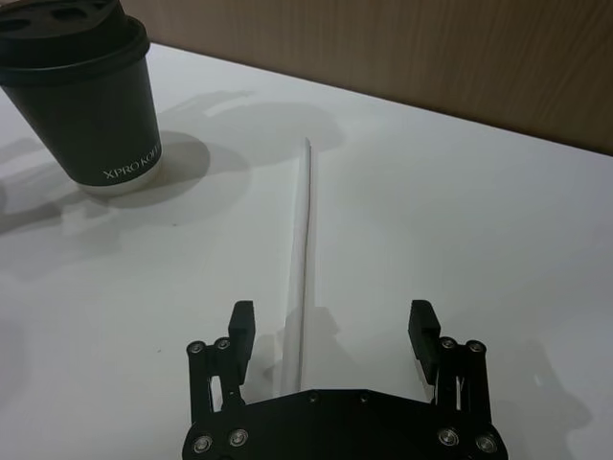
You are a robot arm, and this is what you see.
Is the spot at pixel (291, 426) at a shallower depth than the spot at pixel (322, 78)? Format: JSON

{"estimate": true}

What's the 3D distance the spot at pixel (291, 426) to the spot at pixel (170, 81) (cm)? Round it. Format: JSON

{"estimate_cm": 38}

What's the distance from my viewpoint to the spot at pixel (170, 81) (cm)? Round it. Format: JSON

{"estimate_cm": 39}

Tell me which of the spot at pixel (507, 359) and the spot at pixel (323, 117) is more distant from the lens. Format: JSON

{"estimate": "spot at pixel (323, 117)"}

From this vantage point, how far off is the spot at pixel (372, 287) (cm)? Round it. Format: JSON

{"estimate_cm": 22}

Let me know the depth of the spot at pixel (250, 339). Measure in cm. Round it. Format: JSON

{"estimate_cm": 16}

